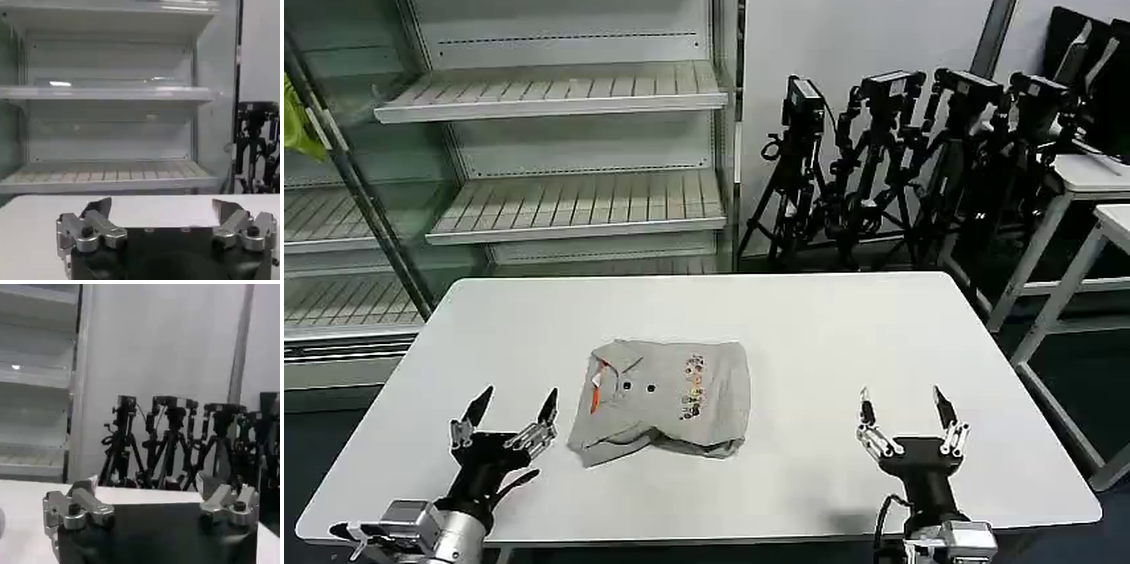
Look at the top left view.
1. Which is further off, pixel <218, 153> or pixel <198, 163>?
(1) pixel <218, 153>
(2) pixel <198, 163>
2
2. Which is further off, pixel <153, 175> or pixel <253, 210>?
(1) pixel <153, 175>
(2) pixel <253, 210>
1
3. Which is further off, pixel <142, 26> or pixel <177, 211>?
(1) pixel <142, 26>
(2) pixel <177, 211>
1
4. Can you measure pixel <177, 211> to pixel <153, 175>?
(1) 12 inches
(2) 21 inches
2
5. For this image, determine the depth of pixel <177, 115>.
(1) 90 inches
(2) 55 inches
2
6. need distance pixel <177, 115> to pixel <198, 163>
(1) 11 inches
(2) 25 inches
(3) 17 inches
1
